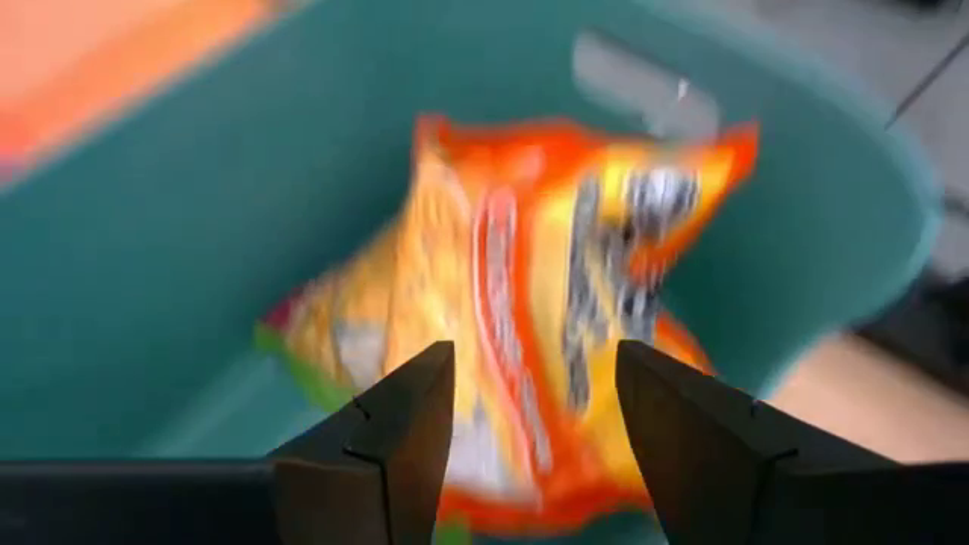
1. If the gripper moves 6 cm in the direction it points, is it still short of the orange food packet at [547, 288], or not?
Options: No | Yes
No
